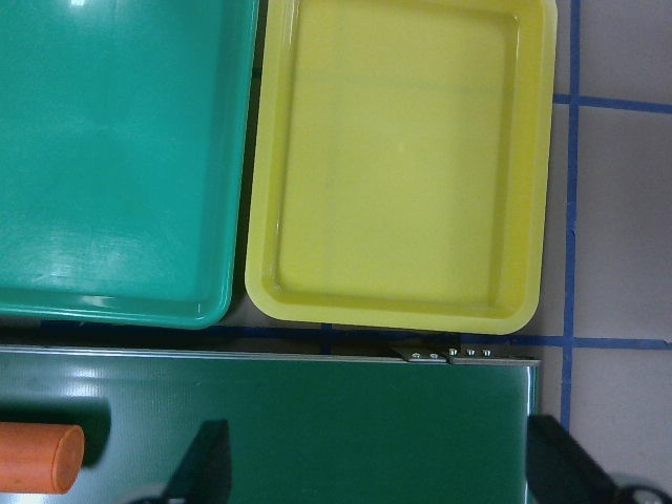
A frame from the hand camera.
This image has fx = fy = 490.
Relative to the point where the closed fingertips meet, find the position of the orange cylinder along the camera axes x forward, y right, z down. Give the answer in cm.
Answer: (17.5, -21.7, 8.2)
